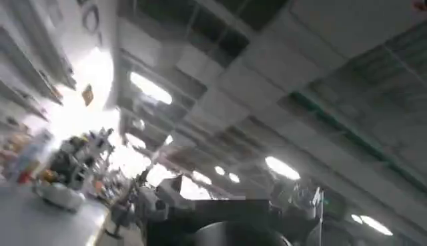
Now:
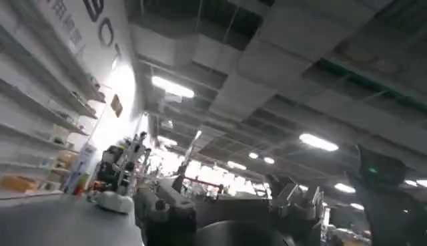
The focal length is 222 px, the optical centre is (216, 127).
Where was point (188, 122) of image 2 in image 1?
[160, 126]
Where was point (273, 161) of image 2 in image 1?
[238, 179]
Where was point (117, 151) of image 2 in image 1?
[78, 142]
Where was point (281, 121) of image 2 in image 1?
[251, 141]
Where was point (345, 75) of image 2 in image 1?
[314, 111]
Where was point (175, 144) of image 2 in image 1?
[143, 145]
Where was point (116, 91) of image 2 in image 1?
[90, 80]
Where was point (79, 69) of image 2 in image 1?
[53, 50]
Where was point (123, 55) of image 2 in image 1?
[105, 46]
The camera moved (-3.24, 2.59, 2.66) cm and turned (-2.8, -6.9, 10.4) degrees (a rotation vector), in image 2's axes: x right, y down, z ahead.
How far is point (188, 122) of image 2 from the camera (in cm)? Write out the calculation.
Match in image 1: (160, 126)
Lens distortion: small
With the camera's turn undone = (160, 126) rotated by (2.8, 6.9, -10.4) degrees = (187, 123)
Shift in x = 187 - 188 = -1 px, too small to triangulate
Estimated depth ≈ 970.5 cm
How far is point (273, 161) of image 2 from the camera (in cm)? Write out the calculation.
Match in image 1: (238, 179)
Lens distortion: small
With the camera's turn undone = (238, 179) rotated by (2.8, 6.9, -10.4) degrees = (273, 161)
Shift in x = 273 - 273 = 0 px, too small to triangulate
Estimated depth ≈ 999.2 cm
